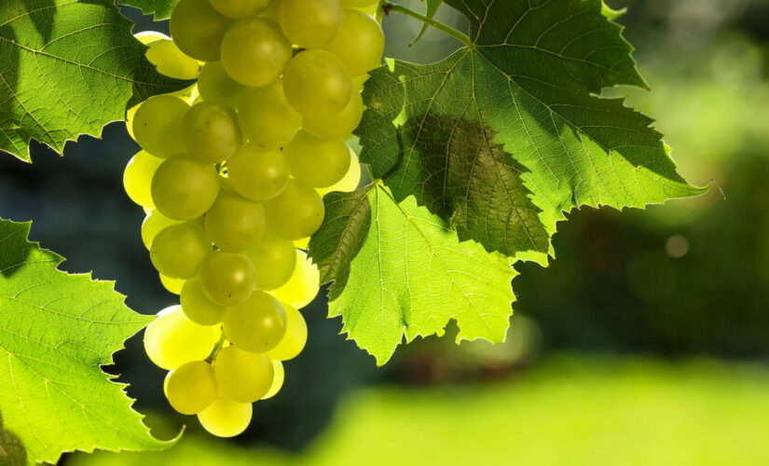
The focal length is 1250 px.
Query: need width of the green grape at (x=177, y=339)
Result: 21 mm
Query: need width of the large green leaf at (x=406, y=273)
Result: 65 mm
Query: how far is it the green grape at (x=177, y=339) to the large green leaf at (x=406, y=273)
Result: 78 mm
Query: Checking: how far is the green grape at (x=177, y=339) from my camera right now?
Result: 351 mm
